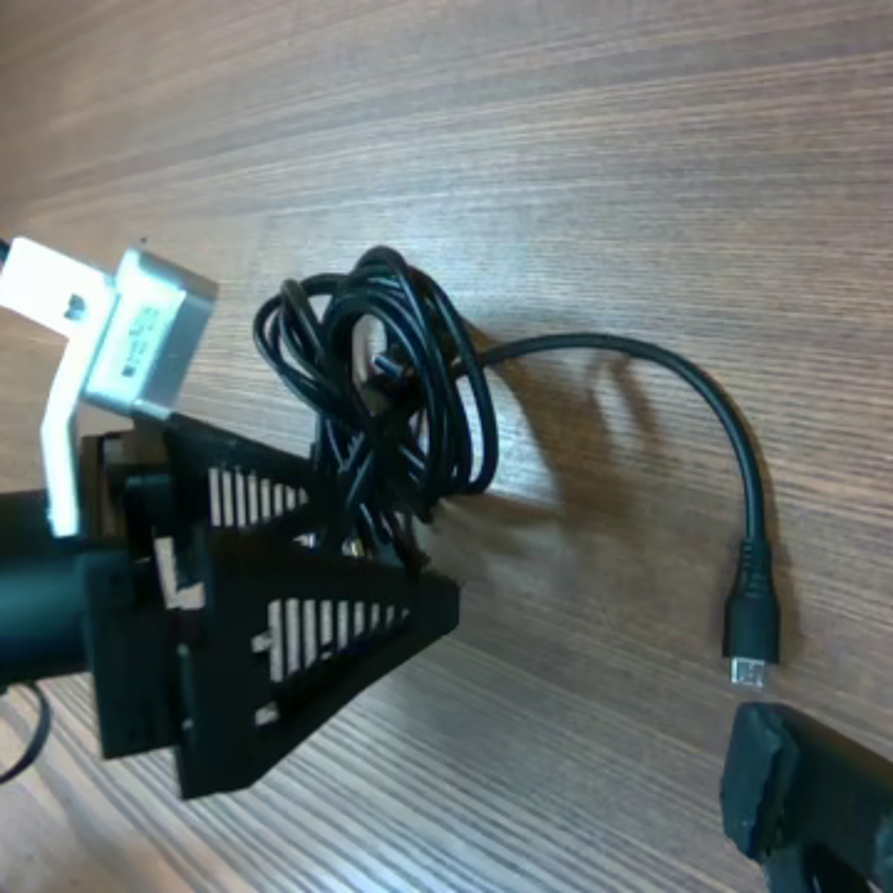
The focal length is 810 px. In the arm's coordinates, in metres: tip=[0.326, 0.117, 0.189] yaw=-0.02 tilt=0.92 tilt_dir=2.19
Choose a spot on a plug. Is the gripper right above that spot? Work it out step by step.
Plug: at (750, 606)
Spot straight below the gripper: (759, 692)
Error right in the picture ≈ 0.002 m
Error up in the picture ≈ 0.025 m
Picture right, in the arm's axes = (cos(yaw), sin(yaw)) = (cos(-0.02), sin(-0.02)) = (1.000, -0.020)
Picture up, in the arm's axes = (-sin(yaw), cos(yaw)) = (0.020, 1.000)
Move = error right * picture right + error up * picture up = 0.002 * (1.000, -0.020) + 0.025 * (0.020, 1.000) = (0.003, 0.025) m
Goal = tip + move = (0.326, 0.117) + (0.003, 0.025) = (0.329, 0.142) m
Length of the move = sqrt(0.003^2 + 0.025^2) = 0.025 m
Lined up (within 0.02 m)? 0.025 >= 0.02, so no
